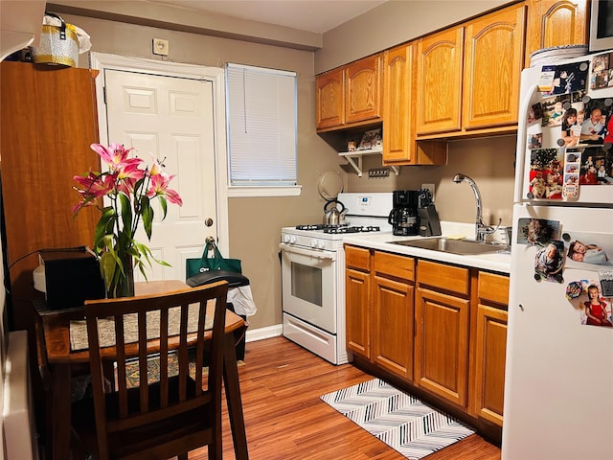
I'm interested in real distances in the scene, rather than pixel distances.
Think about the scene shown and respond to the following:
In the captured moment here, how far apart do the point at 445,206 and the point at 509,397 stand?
1483mm

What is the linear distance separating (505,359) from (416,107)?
1.64 m

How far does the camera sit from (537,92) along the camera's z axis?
1.69m

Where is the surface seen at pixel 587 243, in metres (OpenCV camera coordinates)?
(1.01, 0.05, 1.57)

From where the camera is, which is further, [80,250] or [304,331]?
[304,331]

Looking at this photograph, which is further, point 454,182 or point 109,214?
point 454,182

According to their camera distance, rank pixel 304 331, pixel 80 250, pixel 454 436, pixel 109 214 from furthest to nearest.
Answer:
pixel 304 331, pixel 454 436, pixel 80 250, pixel 109 214

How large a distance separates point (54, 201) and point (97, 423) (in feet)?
3.73

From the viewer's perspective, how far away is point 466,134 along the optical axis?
257 cm

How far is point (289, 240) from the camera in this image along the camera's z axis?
3621 millimetres

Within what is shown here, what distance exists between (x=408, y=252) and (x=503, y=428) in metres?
1.01

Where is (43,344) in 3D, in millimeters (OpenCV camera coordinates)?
(-833, 363, 1388)

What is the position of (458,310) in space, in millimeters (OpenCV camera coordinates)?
(797, 420, 2299)

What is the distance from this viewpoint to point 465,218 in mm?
2955

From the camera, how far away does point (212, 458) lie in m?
1.53

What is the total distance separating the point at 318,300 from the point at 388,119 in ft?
4.63

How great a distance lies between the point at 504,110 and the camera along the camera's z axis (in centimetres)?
230

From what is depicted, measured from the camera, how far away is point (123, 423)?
4.34ft

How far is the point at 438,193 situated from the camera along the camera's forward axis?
10.3 ft

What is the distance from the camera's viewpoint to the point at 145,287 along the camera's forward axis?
6.81 feet

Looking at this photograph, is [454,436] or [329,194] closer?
[454,436]

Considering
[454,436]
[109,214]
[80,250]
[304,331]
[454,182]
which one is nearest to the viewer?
[109,214]

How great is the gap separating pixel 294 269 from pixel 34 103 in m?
2.20
